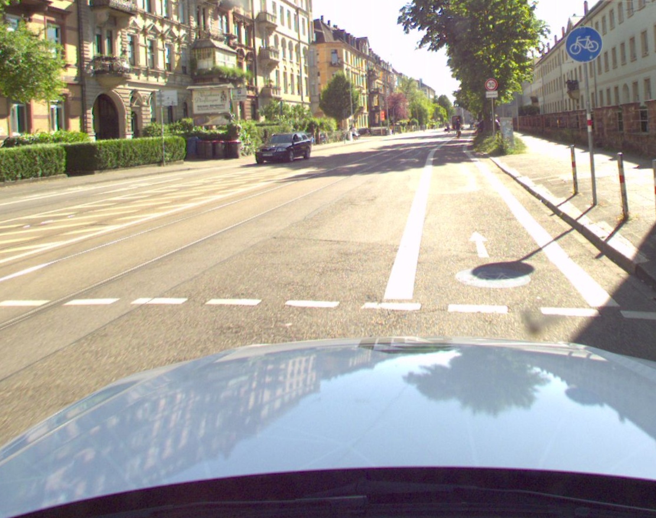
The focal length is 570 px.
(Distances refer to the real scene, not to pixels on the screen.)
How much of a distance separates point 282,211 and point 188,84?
35.0 m

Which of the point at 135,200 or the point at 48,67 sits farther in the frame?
the point at 48,67

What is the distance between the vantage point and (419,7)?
35893 mm

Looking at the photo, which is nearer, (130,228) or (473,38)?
(130,228)

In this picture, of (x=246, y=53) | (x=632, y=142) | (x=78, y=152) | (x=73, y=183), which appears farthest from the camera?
(x=246, y=53)

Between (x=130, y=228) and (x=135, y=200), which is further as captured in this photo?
(x=135, y=200)

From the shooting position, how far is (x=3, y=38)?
17.9 m

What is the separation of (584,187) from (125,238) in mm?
8516

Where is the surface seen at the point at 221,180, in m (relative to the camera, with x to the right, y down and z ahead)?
(-3.51, -2.66, 19.90)

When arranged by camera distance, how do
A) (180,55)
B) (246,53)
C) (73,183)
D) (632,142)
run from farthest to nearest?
(246,53)
(180,55)
(73,183)
(632,142)

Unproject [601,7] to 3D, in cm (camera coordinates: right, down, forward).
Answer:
(2212, -1959, 4103)

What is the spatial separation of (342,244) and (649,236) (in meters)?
3.76

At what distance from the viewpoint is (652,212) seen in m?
6.82

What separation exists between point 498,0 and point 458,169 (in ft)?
53.6

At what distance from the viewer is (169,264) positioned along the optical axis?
7.36 m

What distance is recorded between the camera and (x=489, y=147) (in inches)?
1008

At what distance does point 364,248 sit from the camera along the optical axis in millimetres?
7348

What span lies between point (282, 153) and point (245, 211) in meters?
17.0

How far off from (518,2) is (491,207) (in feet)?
73.8

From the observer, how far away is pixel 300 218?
1027 cm

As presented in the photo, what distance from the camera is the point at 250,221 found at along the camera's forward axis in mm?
10261

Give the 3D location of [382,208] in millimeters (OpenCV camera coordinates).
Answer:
(1041, -921, 10689)

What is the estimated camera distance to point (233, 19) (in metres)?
49.2
